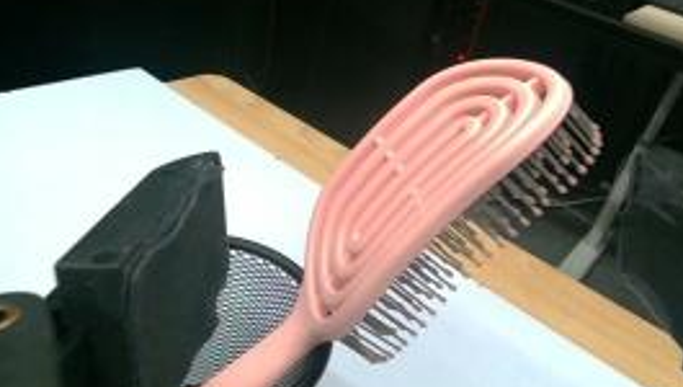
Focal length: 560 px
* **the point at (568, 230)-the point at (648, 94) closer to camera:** The point at (648, 94).
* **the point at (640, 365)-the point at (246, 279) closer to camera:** The point at (246, 279).
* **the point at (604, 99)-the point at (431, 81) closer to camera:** The point at (431, 81).
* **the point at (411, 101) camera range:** 210 millimeters.
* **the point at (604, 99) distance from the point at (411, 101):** 1476 millimeters.
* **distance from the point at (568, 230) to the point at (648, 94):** 549 millimeters.
